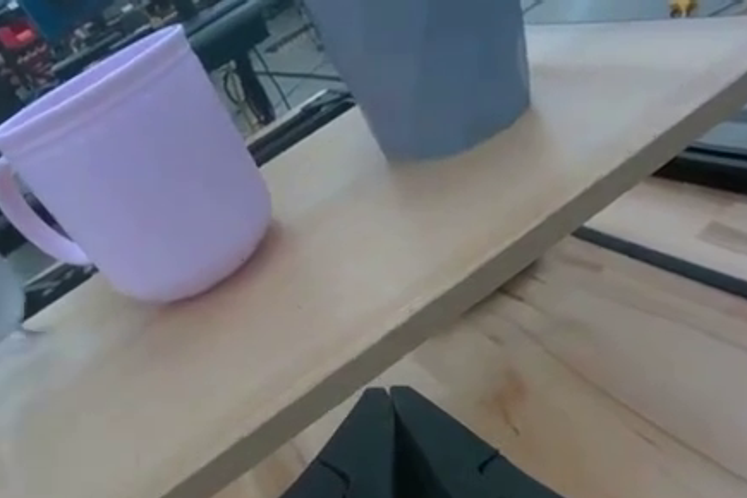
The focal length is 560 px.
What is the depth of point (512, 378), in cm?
32.6
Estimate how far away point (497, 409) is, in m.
0.314
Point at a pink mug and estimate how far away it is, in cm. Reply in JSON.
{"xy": [122, 146], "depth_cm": 19.7}
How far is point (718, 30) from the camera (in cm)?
22.4
